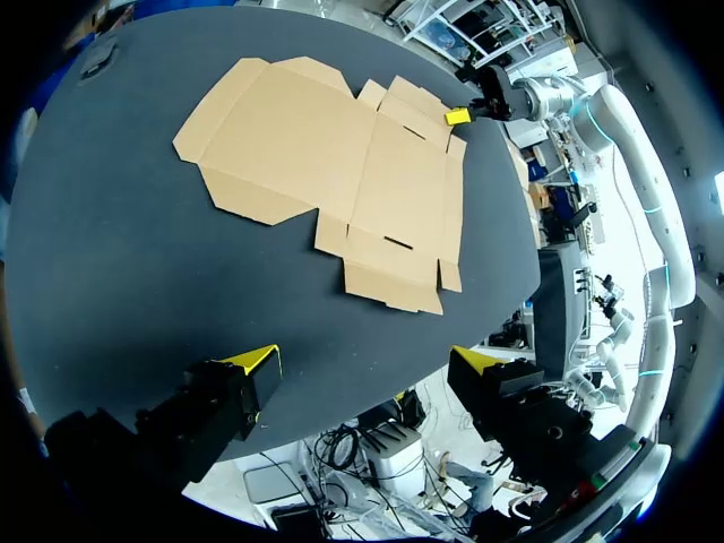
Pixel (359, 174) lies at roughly 10.8 in from the camera.
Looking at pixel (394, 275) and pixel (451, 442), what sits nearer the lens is pixel (394, 275).
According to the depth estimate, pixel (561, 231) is 107.9 in from the camera.
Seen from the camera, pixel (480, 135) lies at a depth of 19.9 in.
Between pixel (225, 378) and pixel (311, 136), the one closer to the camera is pixel (225, 378).
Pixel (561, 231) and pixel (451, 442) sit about 131.1 in from each other.
